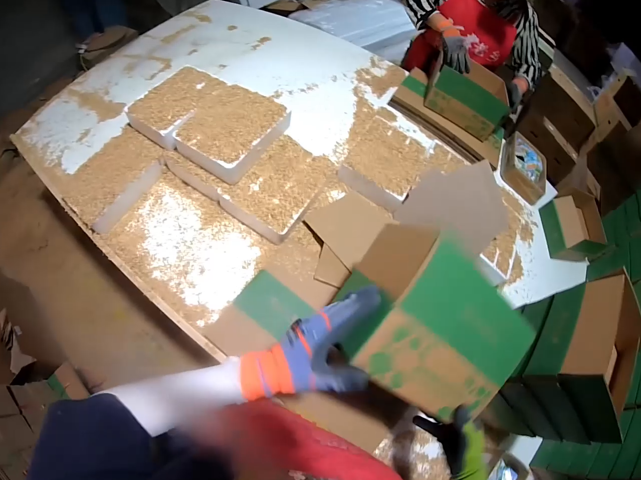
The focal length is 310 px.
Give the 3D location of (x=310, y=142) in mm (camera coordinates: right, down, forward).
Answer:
(-22, -276, 844)

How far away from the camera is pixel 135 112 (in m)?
0.613

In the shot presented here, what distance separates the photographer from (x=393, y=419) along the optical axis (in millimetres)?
581

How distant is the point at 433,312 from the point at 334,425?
13.93 inches

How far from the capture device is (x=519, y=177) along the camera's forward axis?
0.863m

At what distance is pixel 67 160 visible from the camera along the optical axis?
682 millimetres

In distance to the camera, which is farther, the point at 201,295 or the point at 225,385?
the point at 201,295

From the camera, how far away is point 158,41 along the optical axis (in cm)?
96.6

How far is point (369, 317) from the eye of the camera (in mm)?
334

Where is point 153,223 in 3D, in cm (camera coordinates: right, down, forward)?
(-39.9, -4.4, 66.5)

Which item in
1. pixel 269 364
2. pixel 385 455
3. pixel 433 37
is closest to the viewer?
pixel 269 364

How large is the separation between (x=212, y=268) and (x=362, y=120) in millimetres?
633

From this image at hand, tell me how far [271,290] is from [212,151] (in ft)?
1.048

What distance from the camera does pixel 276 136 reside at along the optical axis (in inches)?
27.41

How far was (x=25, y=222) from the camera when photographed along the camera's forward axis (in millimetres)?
1185

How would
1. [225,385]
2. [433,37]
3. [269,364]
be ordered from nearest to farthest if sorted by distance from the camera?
[225,385], [269,364], [433,37]

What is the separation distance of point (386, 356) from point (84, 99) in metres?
1.199

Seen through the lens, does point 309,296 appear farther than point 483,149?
No

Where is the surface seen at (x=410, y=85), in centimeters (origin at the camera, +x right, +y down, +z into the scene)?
(34.4, -53.6, 96.0)

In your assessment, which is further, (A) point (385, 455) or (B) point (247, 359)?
(A) point (385, 455)

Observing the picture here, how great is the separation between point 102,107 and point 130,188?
1.401 ft

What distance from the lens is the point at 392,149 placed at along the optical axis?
2.610 ft

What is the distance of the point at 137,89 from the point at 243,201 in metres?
0.633
